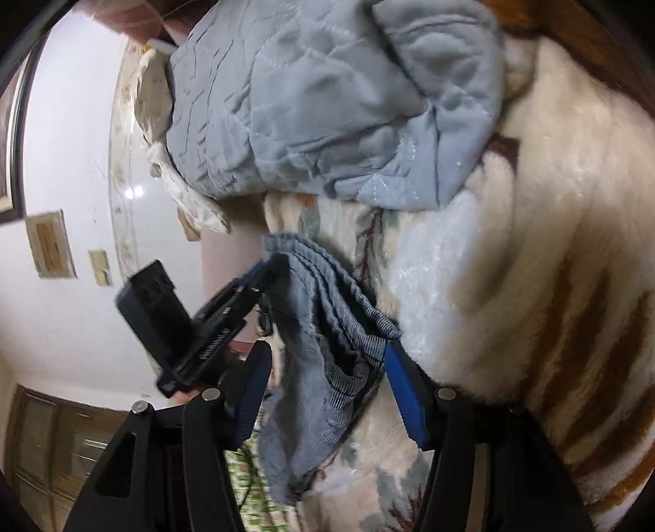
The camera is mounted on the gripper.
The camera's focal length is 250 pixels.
* **pixel (390, 69) depth value:** 0.071 metres
* **viewer distance to pixel (160, 223):** 0.735 metres
* **Euclidean distance pixel (409, 176) to pixel (169, 357):** 0.226 metres
* **closest between pixel (409, 176) and pixel (533, 322):** Pixel (533, 322)
* **pixel (169, 357) distance from viewpoint:** 0.181 metres
* **dist pixel (390, 69) to pixel (160, 223):** 0.915 metres
